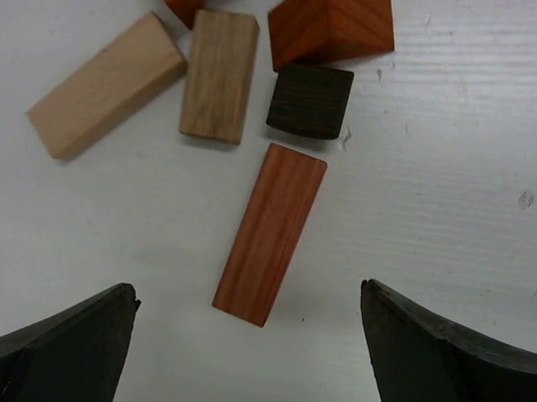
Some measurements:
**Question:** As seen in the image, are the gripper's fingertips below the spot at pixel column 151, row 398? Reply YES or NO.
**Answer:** NO

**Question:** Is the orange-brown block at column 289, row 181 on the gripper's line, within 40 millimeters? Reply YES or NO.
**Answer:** YES

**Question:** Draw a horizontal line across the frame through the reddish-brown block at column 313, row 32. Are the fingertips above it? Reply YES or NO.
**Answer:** NO

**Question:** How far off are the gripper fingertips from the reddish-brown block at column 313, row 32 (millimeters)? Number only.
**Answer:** 118

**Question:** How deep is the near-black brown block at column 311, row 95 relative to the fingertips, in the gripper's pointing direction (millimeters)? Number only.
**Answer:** 87

